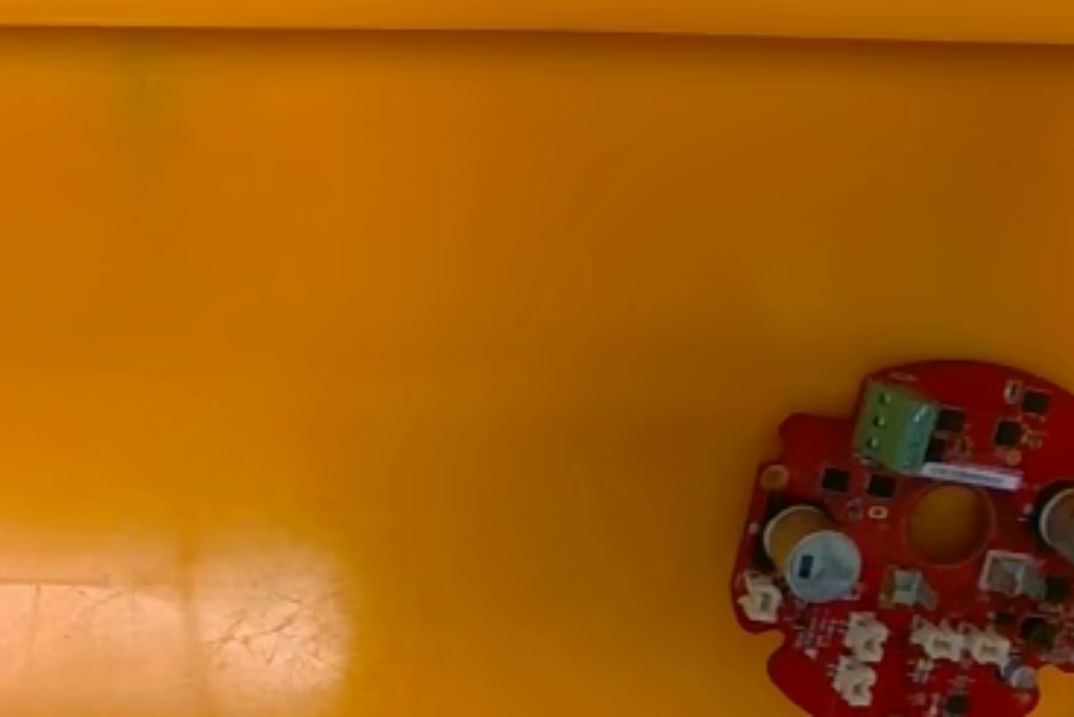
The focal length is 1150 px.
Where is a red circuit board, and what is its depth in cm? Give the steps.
Position in the image: (1014, 443)
Edges: (738, 553), (1057, 553)
Apparent size = 1057 - 738 = 319 px
Real size ≈ 7.2 cm
Depth = focal length × real size / apparent size = 1150 × 7.2 / 319 = 26.0 cm
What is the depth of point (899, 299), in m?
0.24
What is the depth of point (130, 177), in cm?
23.2
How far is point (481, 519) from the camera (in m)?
0.26
